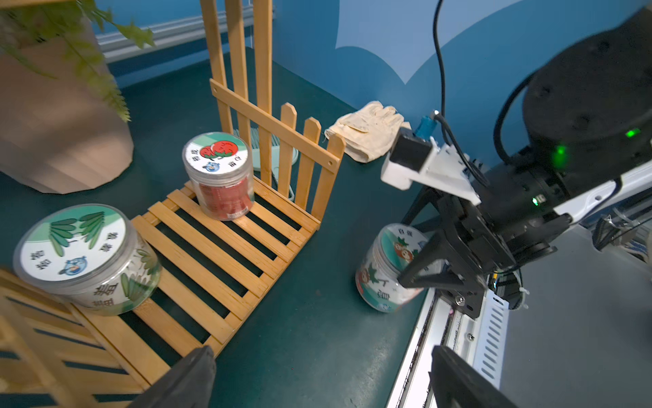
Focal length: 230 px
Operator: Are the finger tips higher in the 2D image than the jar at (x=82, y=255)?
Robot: no
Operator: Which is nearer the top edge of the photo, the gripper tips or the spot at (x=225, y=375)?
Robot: the gripper tips
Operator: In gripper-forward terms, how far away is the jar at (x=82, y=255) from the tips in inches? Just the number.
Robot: 4.1
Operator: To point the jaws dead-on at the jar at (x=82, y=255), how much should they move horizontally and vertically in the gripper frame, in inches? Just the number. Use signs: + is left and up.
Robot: 8.2, -1.0
